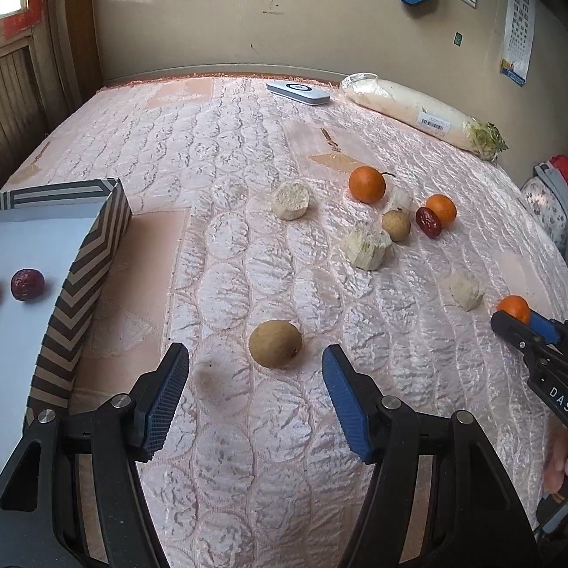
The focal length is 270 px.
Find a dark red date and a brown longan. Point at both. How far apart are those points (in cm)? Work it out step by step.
Dark red date: at (27, 284), depth ≈ 13.2 cm
Brown longan: at (275, 344), depth ≈ 12.1 cm
Offset across the image ≈ 16.3 cm
Depth offset = 13.2 - 12.1 = 1.1 cm
Total distance = sqrt(offset across the image^2 + depth offset^2) = sqrt(16.3^2 + 1.1^2) = 16.3 cm
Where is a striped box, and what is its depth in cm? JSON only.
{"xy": [92, 245], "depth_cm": 13.3}
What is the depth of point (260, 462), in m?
0.11
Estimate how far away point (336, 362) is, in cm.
10.1
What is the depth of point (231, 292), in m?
0.16
